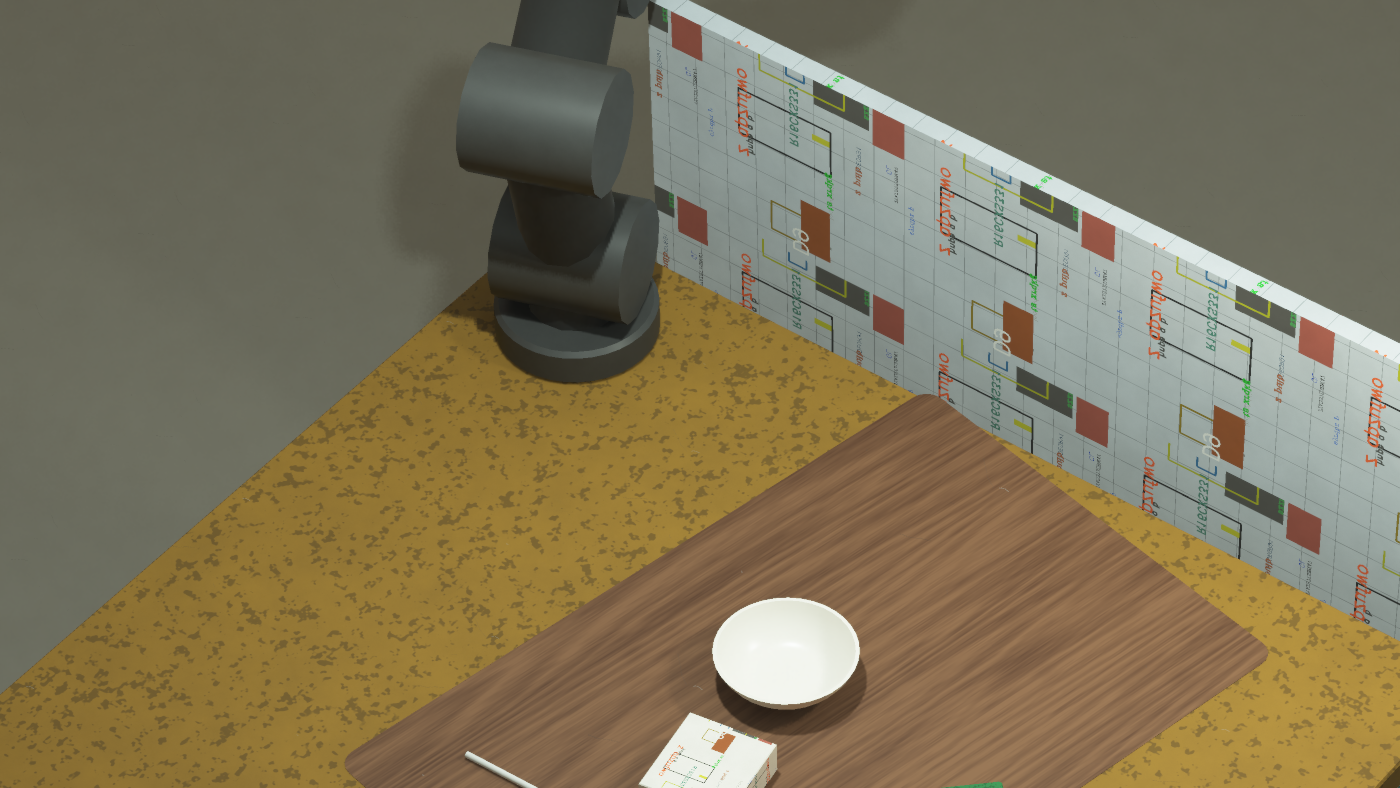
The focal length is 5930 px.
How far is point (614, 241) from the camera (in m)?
4.848
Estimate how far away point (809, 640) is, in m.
4.693
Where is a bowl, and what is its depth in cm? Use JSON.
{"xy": [786, 652], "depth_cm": 469.0}
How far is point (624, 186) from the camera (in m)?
6.307
